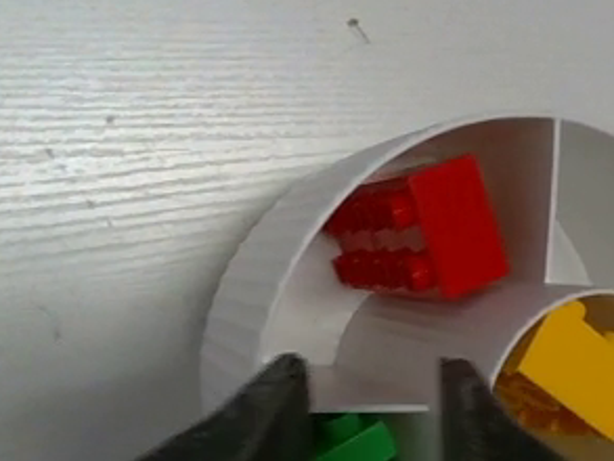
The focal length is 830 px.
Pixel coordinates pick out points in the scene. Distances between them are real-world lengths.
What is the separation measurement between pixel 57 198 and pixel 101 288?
30 mm

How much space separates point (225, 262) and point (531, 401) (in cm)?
11.6

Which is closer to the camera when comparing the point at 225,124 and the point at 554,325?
the point at 554,325

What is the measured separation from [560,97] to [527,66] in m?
0.02

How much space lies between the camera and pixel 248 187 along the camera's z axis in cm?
27.7

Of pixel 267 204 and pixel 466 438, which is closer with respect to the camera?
pixel 466 438

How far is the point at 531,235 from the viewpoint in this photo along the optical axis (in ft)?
0.66

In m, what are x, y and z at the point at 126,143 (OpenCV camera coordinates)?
(-0.055, -0.027, 0.266)

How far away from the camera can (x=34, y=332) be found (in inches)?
10.10

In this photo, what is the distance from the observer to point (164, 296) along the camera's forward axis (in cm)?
26.8

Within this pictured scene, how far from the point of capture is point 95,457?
0.26 meters

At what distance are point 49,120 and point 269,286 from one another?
0.11m

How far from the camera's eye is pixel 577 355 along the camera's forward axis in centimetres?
18.1

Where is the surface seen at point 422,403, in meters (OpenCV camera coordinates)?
(0.027, 0.040, 0.188)

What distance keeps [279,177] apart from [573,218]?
0.322 ft

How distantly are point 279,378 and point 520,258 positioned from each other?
0.313 feet

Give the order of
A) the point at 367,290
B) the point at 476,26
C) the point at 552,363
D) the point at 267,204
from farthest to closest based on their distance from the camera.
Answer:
1. the point at 476,26
2. the point at 267,204
3. the point at 367,290
4. the point at 552,363

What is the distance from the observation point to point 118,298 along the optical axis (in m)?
0.26

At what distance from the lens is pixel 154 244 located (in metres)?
0.27

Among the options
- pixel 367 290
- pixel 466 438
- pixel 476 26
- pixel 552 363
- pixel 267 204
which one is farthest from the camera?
pixel 476 26

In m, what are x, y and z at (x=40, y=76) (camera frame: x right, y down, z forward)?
(-0.079, -0.046, 0.259)

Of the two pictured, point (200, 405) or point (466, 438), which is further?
point (200, 405)

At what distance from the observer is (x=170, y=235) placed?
269 mm
